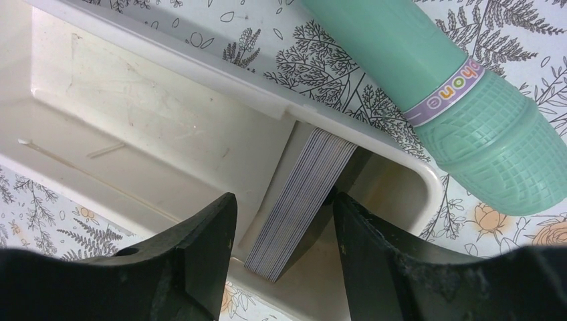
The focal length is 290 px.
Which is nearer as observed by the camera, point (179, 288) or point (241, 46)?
point (179, 288)

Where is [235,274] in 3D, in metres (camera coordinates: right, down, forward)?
(-0.026, 0.055, 0.144)

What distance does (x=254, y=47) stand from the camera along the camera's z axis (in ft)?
0.55

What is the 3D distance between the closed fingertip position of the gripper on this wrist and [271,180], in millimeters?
41

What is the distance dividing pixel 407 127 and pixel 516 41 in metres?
0.06

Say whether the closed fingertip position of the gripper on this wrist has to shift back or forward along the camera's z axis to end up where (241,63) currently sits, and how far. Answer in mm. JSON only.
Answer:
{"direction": "forward", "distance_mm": 22}

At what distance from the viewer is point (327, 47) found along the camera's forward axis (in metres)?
0.16

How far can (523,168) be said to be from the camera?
0.372ft

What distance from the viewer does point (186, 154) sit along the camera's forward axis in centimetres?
19.6

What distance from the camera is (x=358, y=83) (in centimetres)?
16.0

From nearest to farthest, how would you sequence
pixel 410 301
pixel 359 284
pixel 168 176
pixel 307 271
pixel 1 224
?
pixel 410 301 → pixel 359 284 → pixel 307 271 → pixel 168 176 → pixel 1 224

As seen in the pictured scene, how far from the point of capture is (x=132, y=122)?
7.78 inches

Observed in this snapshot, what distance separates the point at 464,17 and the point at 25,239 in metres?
0.39

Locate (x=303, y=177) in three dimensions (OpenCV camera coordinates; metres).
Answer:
(0.008, 0.006, 0.126)

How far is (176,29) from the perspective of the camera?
0.574ft

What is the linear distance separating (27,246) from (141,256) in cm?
30.5

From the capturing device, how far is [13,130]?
0.18 metres

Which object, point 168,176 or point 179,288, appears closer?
point 179,288

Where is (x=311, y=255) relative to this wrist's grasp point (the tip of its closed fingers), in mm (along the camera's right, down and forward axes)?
(15, 33, 14)

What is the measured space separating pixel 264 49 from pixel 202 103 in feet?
0.17

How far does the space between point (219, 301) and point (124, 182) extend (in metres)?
0.10

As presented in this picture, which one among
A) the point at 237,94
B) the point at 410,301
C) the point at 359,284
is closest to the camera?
the point at 410,301

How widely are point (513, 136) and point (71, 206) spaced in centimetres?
30.8

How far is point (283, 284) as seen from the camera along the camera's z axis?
0.482 feet

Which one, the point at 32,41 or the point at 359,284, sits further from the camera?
the point at 32,41

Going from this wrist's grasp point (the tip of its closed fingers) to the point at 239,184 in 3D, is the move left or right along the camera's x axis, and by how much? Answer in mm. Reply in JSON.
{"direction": "left", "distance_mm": 30}

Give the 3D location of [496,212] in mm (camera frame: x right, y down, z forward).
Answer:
(121, 28, 165)
